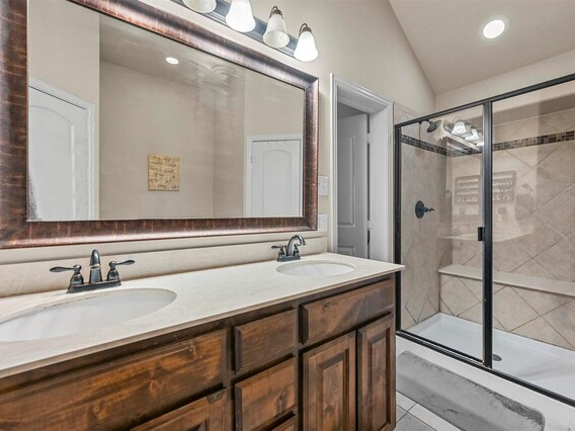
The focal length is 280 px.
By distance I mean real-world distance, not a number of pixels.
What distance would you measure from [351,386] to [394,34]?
2.55 meters

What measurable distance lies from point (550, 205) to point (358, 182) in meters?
1.54

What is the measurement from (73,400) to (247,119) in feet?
4.22

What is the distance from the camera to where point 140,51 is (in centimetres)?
116

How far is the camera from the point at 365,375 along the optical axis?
1.17 m

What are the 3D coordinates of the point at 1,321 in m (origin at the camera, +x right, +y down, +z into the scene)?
(-0.74, 0.27, 0.73)

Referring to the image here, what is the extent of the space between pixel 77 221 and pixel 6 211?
0.59 feet

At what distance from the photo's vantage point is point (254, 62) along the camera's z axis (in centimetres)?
147

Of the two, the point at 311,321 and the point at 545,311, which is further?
the point at 545,311

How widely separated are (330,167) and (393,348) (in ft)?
3.55

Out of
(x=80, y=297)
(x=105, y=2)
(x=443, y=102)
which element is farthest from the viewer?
(x=443, y=102)

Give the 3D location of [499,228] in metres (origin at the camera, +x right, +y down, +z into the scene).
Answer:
(1.78, 0.11, 2.29)

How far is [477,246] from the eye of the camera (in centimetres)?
238

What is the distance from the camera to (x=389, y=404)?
130 centimetres

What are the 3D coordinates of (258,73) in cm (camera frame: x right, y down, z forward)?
(-15, -77, 150)

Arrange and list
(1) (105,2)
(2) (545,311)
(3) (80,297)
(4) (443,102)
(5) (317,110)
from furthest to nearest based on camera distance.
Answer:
(4) (443,102) > (2) (545,311) > (5) (317,110) > (1) (105,2) > (3) (80,297)

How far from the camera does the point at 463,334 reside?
2.37 m

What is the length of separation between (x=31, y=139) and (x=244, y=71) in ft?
3.10

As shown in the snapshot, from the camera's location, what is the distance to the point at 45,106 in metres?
0.95

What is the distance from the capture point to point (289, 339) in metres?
0.91

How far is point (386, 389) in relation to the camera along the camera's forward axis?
1276mm

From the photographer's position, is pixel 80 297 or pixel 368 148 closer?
pixel 80 297

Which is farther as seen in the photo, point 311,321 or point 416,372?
point 416,372
